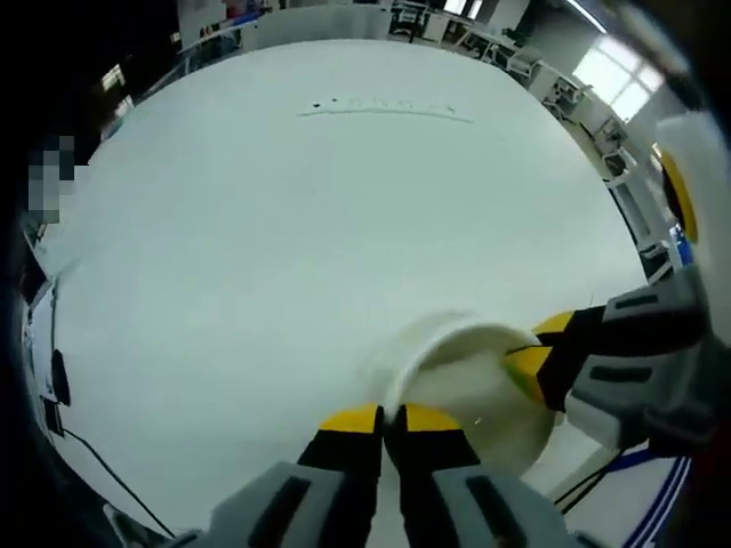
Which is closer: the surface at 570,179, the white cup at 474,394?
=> white cup at 474,394
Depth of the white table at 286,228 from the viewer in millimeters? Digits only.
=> 223
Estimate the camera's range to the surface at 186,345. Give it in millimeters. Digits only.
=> 174
